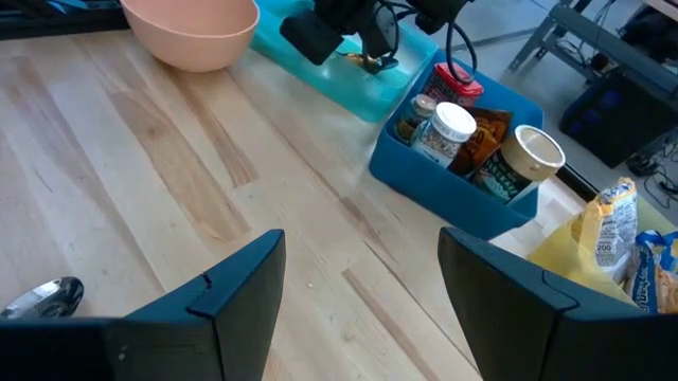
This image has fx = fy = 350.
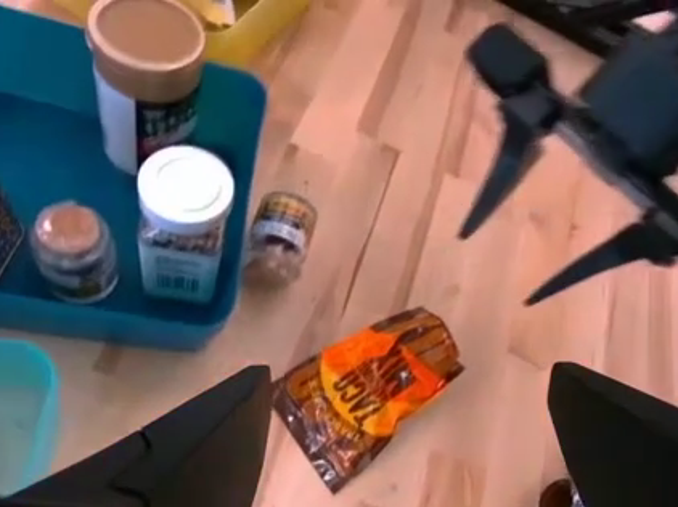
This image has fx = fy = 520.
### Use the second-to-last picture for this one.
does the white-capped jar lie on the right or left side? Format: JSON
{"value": "right"}

